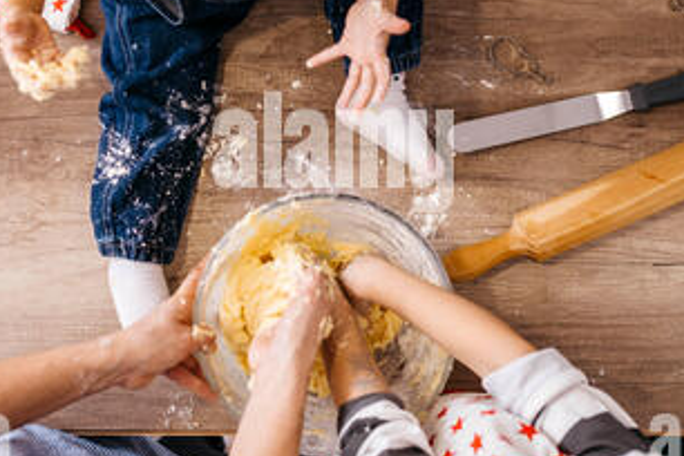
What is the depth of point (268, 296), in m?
0.703
